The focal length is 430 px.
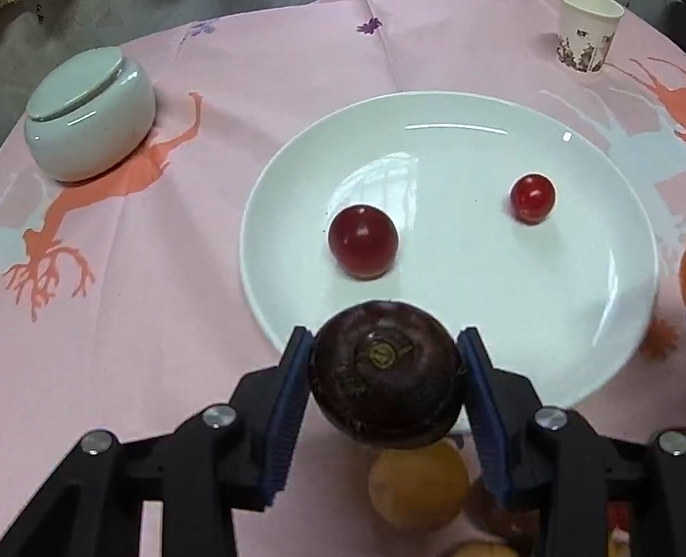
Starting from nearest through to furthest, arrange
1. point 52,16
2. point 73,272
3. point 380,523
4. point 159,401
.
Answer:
point 380,523
point 159,401
point 73,272
point 52,16

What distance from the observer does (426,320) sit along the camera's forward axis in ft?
0.37

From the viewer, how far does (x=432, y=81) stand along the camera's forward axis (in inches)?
14.08

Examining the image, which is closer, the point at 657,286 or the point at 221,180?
the point at 657,286

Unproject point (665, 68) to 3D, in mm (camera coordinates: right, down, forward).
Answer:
(384, -242, 353)

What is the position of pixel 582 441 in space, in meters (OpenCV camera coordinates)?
(0.045, 0.033, 0.068)

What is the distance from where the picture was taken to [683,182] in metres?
0.27

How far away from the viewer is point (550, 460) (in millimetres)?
70

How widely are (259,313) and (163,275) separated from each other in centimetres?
9.9

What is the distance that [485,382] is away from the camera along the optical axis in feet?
0.31

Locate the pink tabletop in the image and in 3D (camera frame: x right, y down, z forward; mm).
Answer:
(121, 315), at (-147, 28, 255)

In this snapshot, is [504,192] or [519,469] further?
[504,192]

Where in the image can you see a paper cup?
(588, 35)

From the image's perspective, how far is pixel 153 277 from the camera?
0.882ft

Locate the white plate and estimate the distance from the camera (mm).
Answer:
[453, 129], 306 mm

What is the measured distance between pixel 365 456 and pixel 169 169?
26.3cm

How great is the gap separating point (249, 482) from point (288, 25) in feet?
1.67

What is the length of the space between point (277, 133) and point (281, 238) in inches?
4.64

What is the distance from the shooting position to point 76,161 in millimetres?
313

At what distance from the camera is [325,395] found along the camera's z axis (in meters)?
0.11

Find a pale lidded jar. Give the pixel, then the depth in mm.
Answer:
(90, 122), 297 mm

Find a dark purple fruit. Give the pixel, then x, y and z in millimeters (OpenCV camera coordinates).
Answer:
(384,381), at (10, 26, 103)
